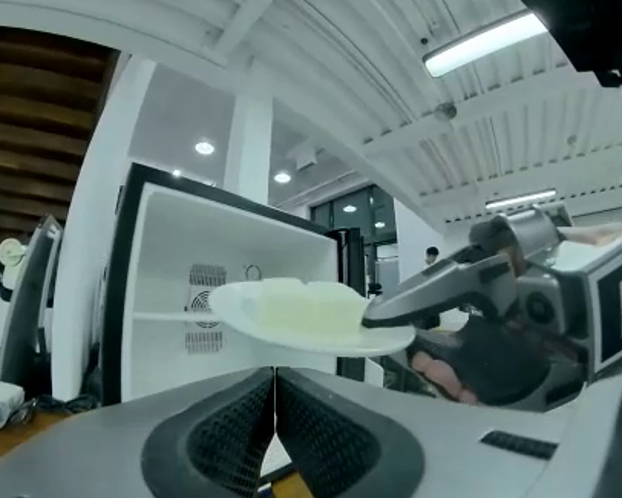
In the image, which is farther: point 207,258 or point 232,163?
point 232,163

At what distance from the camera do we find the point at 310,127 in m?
2.266

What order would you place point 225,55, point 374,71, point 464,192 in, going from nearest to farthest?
point 225,55 → point 374,71 → point 464,192

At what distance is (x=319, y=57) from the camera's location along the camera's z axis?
1.727 m

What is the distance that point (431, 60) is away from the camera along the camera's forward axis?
4.468 feet

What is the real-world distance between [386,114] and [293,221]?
2.621 m

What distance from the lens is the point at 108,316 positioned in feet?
0.630

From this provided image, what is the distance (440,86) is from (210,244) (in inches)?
105.38

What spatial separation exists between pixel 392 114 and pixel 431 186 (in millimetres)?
2088

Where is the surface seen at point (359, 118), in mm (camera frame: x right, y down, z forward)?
(584, -1488, 2507)

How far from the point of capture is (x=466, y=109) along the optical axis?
2086mm

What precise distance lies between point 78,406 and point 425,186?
4.836 metres

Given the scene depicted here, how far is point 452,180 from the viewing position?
12.439 feet

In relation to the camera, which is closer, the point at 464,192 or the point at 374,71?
the point at 374,71

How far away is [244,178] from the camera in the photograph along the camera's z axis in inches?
56.04

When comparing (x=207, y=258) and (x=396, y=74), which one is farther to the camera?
(x=396, y=74)

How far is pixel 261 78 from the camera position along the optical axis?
170.4cm

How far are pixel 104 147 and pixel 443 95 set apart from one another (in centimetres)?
300.4

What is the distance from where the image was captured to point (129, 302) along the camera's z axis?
0.699 ft

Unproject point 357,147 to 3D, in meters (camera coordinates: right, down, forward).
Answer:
(0.591, -1.232, 2.753)

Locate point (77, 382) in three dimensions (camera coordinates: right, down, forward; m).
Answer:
(-1.353, 0.804, 0.843)

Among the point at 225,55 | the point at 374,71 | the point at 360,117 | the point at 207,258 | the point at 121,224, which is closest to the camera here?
the point at 121,224

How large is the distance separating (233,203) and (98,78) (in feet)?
7.737
